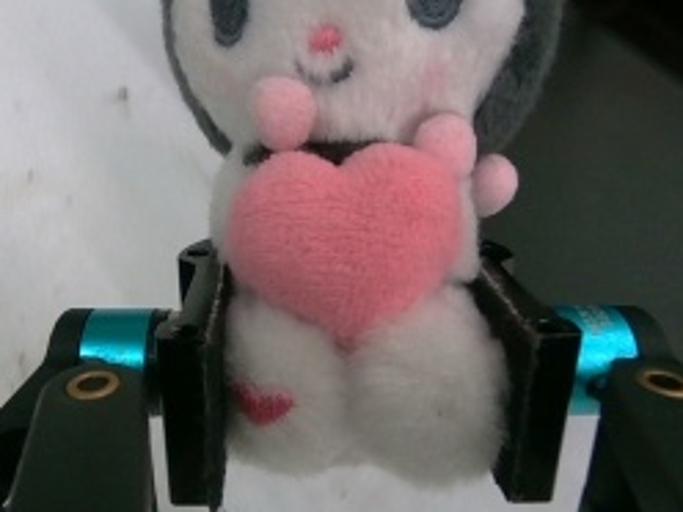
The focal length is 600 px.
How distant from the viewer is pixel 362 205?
0.075 m

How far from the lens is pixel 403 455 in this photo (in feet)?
0.263

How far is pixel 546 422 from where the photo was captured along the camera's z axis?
79 mm

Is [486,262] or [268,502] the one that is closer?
[486,262]

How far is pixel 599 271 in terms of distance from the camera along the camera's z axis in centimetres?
21.2

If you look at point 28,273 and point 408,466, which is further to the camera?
point 28,273

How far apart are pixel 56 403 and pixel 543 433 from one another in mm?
59

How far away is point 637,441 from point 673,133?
210 mm

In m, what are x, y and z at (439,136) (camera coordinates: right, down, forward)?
(0.012, -0.016, 0.080)

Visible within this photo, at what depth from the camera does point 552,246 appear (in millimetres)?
215

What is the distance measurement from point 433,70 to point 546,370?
0.132ft

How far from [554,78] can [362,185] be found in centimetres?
20.3

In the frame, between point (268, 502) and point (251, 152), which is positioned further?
point (268, 502)

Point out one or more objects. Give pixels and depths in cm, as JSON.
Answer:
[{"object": "small plush toy", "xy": [342, 207], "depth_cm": 7.5}]

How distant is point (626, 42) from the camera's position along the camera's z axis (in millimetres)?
260

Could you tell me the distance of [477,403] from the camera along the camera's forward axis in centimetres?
8.0

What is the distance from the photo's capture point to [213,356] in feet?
0.248

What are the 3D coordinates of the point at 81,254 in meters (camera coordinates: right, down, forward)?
(-0.092, 0.000, 0.203)
